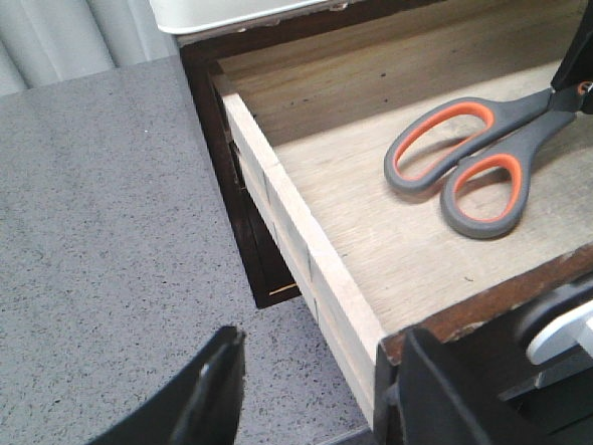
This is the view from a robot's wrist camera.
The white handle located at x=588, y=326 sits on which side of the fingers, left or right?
Right.

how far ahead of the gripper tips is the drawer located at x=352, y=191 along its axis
Roughly 0.18 m.

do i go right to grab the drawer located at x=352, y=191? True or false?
True.

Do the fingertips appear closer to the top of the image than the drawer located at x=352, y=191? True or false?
False.

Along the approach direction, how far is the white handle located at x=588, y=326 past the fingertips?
Roughly 0.05 m.

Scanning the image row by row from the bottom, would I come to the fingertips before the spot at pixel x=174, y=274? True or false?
True.

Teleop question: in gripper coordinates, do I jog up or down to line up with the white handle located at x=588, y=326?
Down.

